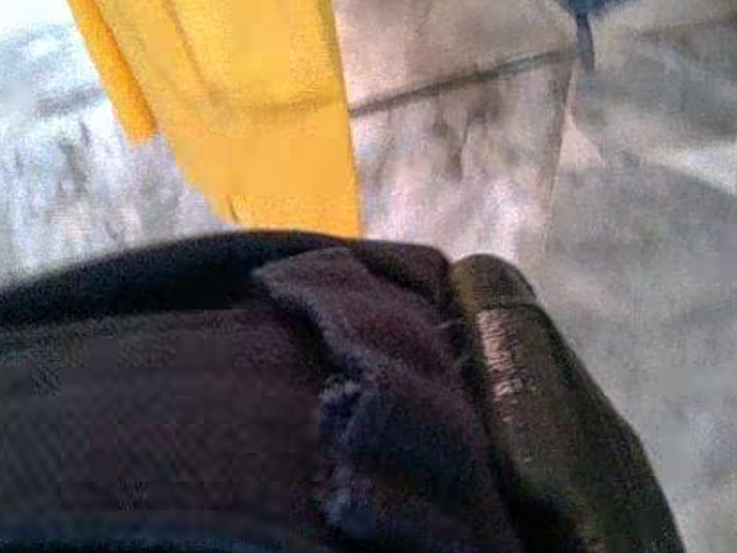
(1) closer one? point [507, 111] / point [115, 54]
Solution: The nearer one is point [115, 54].
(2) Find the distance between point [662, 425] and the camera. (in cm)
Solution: Close to 77.8 centimeters.
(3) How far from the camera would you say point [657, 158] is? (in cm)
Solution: I'd say 100.1 centimeters.
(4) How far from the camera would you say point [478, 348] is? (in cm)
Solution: 6.7 centimeters, roughly.
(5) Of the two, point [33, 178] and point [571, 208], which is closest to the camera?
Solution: Point [571, 208] is closer.
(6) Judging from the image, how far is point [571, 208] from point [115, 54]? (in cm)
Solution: I'd say 60.4 centimeters.
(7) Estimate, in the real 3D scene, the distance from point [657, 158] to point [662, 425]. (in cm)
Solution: Straight line: 40.6 centimeters.
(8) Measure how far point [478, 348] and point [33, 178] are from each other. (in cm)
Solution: They're about 147.1 centimeters apart.
